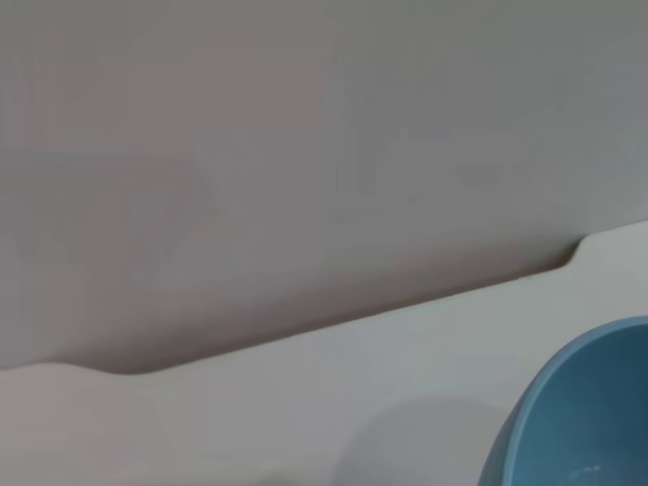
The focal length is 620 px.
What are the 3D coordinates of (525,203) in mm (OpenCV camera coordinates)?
(141, -29, 421)

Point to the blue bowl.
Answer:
(572, 415)

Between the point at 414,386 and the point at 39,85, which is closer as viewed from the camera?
the point at 39,85

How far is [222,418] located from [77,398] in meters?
0.074

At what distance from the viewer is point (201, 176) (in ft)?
0.963

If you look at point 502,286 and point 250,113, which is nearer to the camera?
point 250,113

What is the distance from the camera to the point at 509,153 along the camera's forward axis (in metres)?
0.376

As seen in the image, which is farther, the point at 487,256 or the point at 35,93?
the point at 487,256

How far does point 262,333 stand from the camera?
39.8 cm

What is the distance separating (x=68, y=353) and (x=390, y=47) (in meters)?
0.234

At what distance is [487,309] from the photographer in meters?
0.411

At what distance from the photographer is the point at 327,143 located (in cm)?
31.0

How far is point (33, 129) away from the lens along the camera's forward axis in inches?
9.59

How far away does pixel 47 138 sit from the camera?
0.816ft

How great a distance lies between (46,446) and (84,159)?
140 millimetres

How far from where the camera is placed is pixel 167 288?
0.338m

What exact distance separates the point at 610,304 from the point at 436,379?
0.157 meters

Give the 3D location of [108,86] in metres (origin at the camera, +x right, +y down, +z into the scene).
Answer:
(-0.082, -0.063, 0.244)
